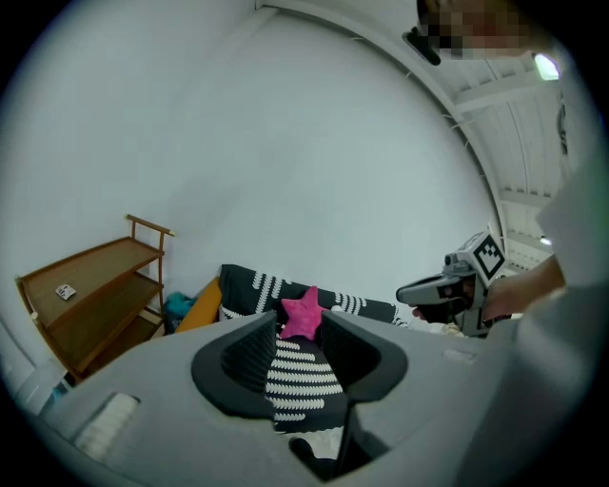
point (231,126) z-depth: 0.67 m
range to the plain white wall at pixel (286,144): 0.77 m
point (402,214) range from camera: 1.05 m
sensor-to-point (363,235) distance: 1.01 m
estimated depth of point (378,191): 0.96 m
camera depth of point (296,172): 0.82 m
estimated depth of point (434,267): 1.31 m
